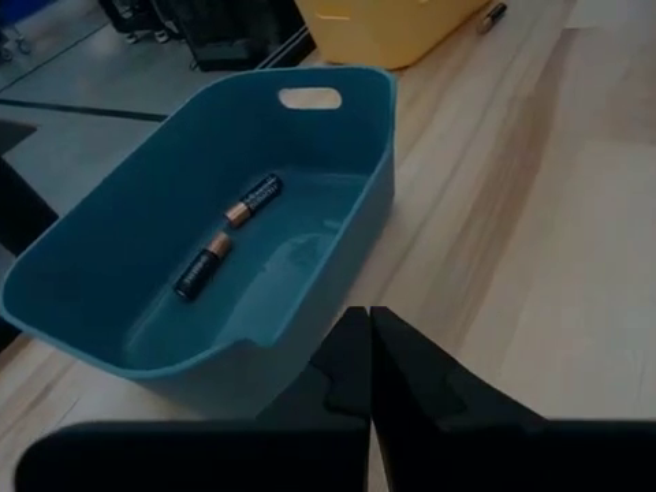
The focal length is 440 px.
<question>The surface at <459, 263> from the teal bin located at <212, 234>, distance?
a: 16.7 centimetres b: 28.6 centimetres c: 49.2 centimetres</question>
<answer>a</answer>
<question>how far away is the teal bin located at <212, 234> from the camera in this shot
a: 30.7 centimetres b: 14.5 centimetres</question>
<answer>a</answer>
<question>What's the camera's distance to the surface at <533, 40>?
a: 14.1 centimetres b: 62.2 centimetres c: 23.1 centimetres d: 37.9 centimetres</question>
<answer>d</answer>
